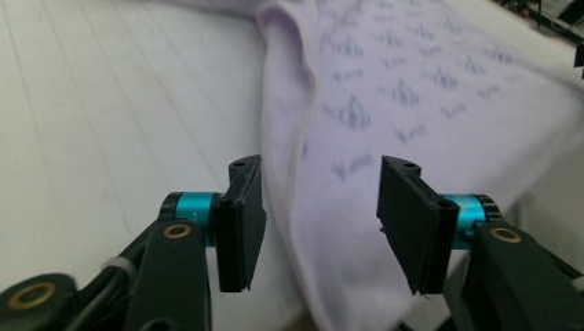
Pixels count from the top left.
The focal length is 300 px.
**Where along the depth axis is pixel (504, 24), counting from the camera in cm? Use a full sentence.**
The z-distance from the camera to pixel (504, 24) is 38.1 centimetres.

**distance from pixel (127, 155) to pixel (474, 77) in cm? Use a full sentence.**
Measured point to point, pixel (127, 155) and pixel (474, 77) are 28.1 centimetres apart.

**whats closer to the camera pixel (474, 77) or pixel (361, 298)
Use a full sentence.**
Looking at pixel (474, 77) and pixel (361, 298), what sits nearer the lens is pixel (361, 298).

**What's the distance from my viewpoint to pixel (241, 228) in cm? Use a full sentence.**
Relative to the camera, pixel (241, 228) sits at a depth of 7.1 centimetres.

**Which one is farther, camera-wise: pixel (102, 173) or pixel (251, 55)? Use a full sentence.**
In this photo, of pixel (102, 173) and pixel (251, 55), the more distant one is pixel (251, 55).

